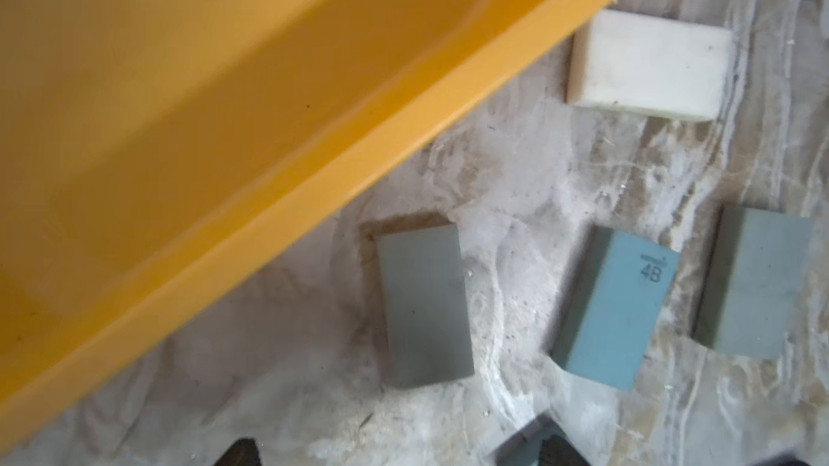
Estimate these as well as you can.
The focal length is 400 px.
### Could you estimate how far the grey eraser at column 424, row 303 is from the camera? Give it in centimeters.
11.8 cm

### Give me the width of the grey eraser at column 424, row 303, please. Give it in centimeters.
2.4 cm

